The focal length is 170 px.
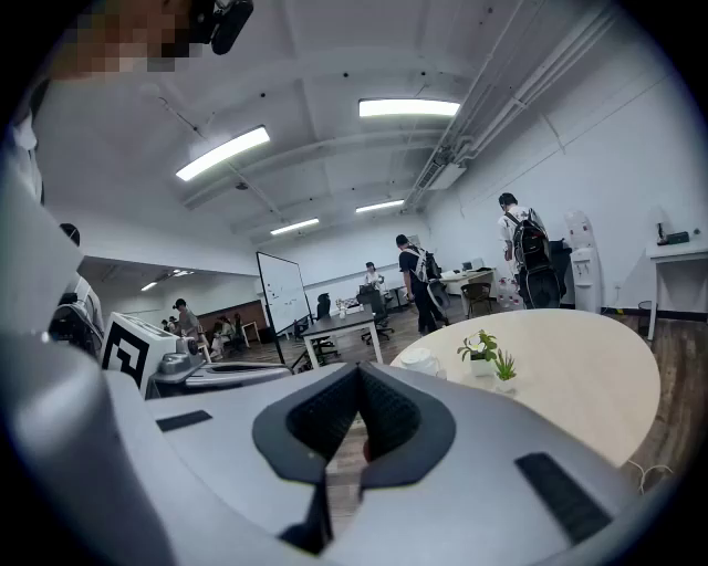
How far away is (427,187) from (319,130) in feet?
8.594

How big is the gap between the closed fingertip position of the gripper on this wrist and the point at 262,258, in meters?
1.873

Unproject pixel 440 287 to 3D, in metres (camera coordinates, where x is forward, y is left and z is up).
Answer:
(2.268, -1.199, -0.118)

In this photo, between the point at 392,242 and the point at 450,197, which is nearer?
the point at 450,197

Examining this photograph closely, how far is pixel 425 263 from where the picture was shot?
2.279m

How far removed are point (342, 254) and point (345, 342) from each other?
2.482 m

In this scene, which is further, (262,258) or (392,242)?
(392,242)

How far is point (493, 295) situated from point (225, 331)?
6.534m

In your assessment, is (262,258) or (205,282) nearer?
(262,258)

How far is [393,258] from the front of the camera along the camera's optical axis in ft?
15.772

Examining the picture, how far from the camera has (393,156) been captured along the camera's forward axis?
2852mm

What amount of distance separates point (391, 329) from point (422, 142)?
3.649 metres

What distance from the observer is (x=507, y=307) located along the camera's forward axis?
7.985 ft

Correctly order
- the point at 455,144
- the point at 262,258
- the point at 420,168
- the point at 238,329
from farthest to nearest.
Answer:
the point at 238,329 → the point at 420,168 → the point at 455,144 → the point at 262,258

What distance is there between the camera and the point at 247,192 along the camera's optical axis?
2734 mm

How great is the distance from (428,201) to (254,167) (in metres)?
4.704

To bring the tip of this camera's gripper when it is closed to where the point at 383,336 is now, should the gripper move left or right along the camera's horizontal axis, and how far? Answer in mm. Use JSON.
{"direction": "right", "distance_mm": 489}

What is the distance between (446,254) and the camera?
14.639 ft

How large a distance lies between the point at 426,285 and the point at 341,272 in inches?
109.31

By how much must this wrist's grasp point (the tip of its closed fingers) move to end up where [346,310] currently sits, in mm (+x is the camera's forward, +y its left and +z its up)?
(2128, 143, -358)

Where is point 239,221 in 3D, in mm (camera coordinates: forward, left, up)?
(3569, 2984, 1471)

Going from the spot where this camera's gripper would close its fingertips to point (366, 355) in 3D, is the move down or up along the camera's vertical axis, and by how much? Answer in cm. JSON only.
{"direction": "down", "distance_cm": 111.7}

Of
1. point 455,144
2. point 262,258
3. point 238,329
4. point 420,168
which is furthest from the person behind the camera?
point 238,329

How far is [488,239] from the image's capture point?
284.8cm

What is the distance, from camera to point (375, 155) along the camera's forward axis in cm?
276.0

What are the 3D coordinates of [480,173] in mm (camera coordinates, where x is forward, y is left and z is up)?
(2524, -2429, 2120)

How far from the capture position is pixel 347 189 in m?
3.694
